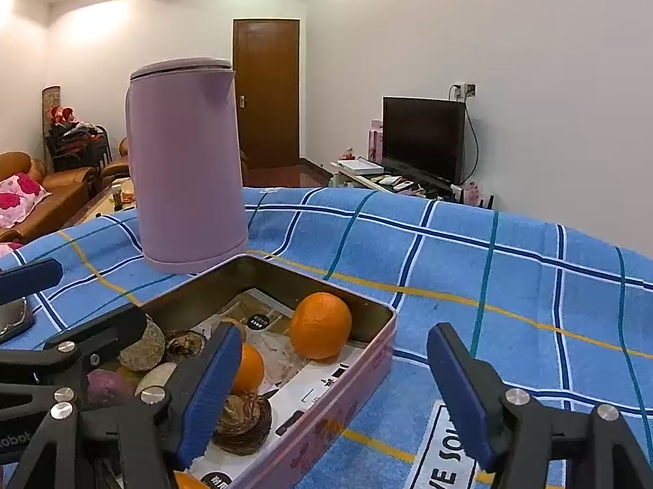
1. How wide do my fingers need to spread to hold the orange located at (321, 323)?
4 centimeters.
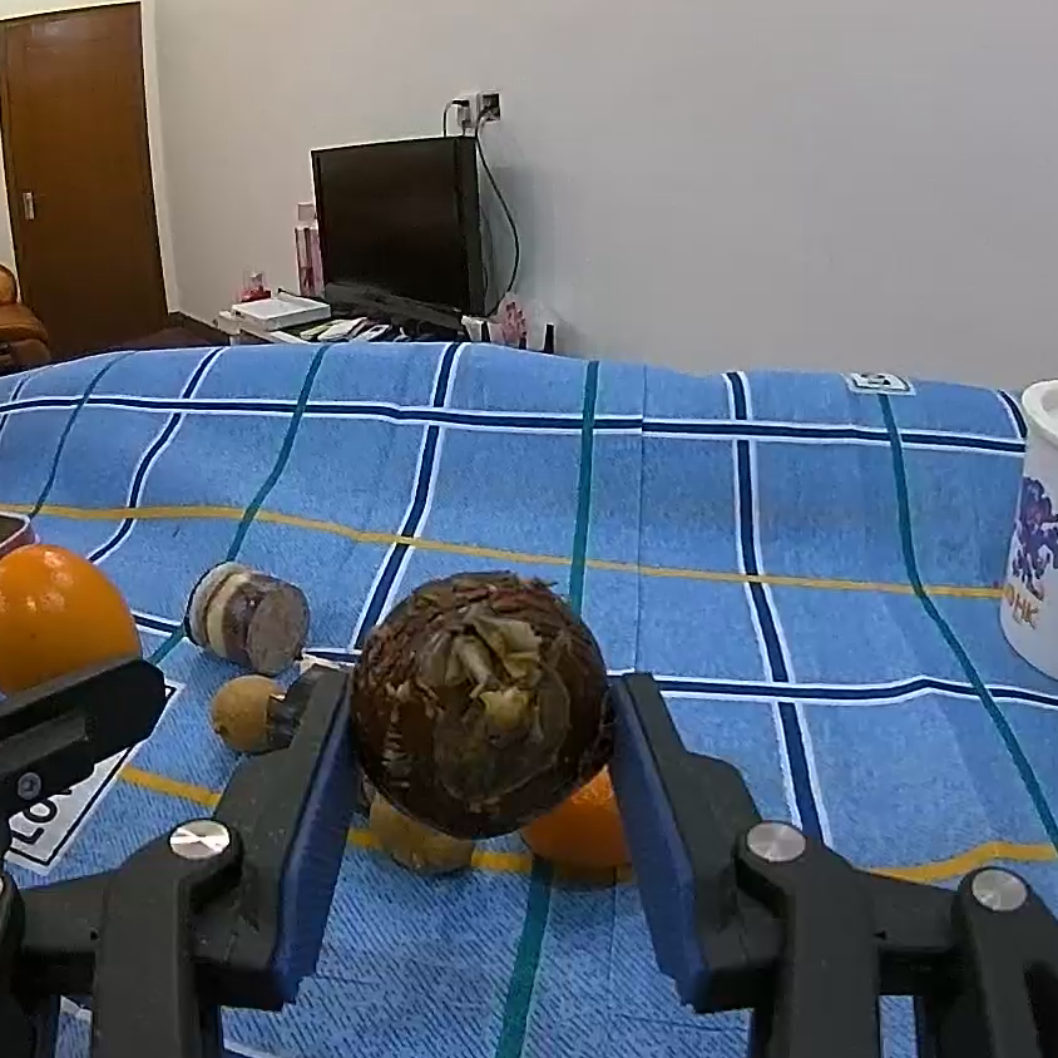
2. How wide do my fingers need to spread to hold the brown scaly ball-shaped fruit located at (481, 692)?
4 centimeters.
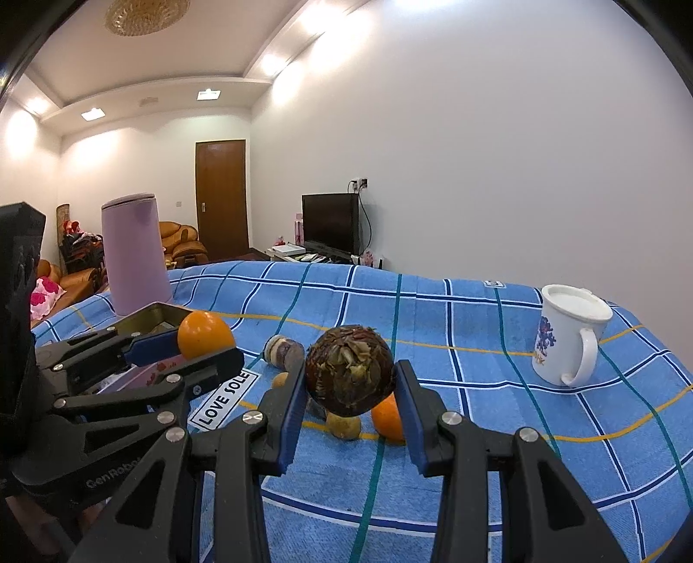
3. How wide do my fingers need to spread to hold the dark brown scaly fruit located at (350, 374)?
4 centimeters.
